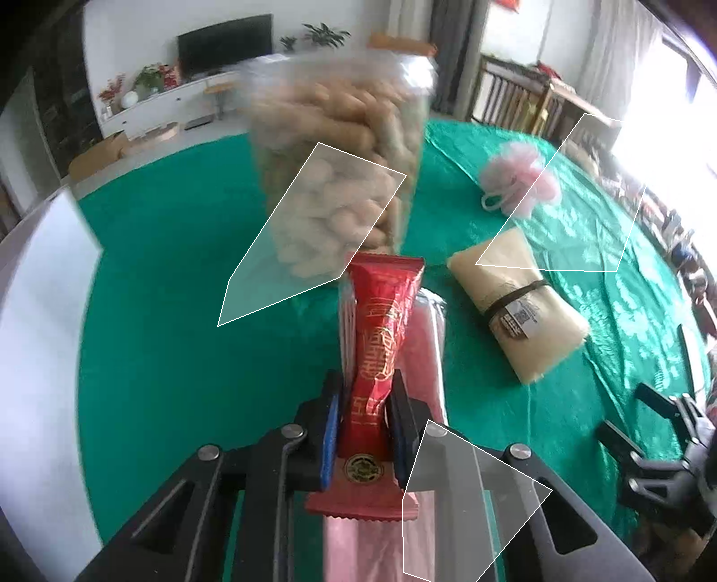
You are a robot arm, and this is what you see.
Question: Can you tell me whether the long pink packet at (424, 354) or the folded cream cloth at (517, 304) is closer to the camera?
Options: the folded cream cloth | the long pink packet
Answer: the long pink packet

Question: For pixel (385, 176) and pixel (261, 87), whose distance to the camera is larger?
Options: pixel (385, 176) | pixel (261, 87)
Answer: pixel (385, 176)

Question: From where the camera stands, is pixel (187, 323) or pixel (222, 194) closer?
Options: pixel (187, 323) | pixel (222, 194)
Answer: pixel (187, 323)

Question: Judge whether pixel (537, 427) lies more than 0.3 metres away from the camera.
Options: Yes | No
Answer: No

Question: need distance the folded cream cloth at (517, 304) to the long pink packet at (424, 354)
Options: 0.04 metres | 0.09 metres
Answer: 0.09 metres

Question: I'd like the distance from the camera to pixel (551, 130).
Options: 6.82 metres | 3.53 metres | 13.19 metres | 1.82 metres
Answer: 1.82 metres

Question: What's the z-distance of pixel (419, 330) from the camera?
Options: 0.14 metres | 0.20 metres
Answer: 0.14 metres

